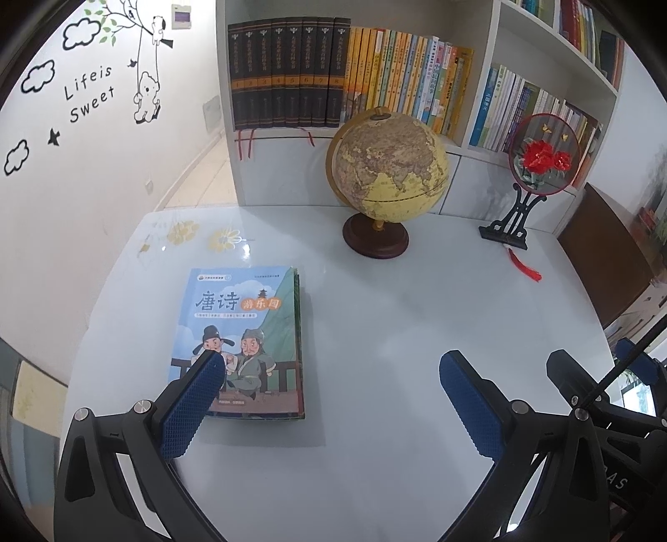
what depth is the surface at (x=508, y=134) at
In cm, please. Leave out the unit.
44.5
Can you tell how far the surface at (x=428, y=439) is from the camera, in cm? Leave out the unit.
28.4
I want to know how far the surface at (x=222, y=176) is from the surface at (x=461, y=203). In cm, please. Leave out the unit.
210.2
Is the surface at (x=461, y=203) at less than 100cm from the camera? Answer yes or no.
Yes
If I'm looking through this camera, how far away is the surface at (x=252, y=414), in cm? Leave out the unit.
25.1
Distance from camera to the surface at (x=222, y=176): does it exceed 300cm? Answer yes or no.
No
